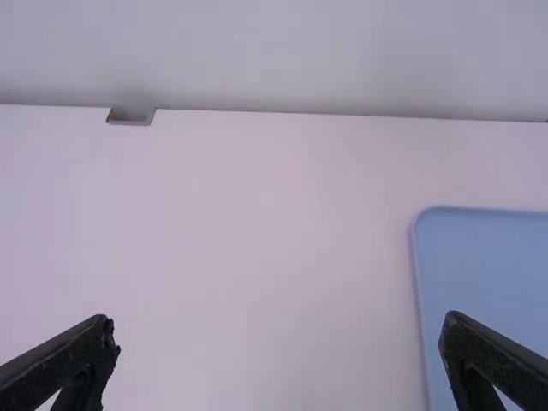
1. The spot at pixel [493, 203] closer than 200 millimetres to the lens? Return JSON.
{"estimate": false}
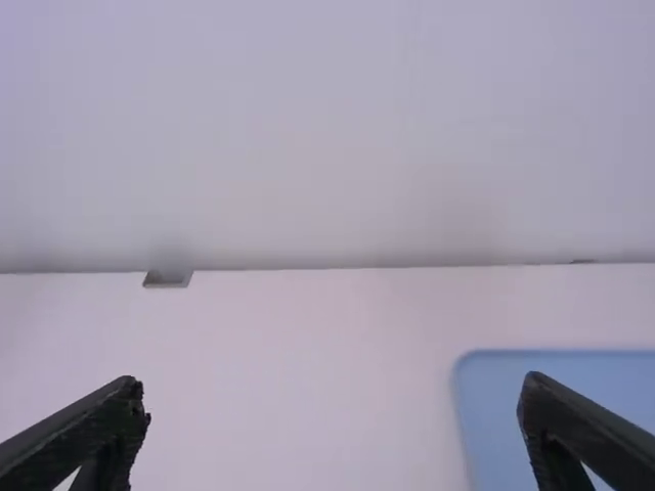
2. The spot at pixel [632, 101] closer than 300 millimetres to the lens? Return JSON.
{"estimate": false}
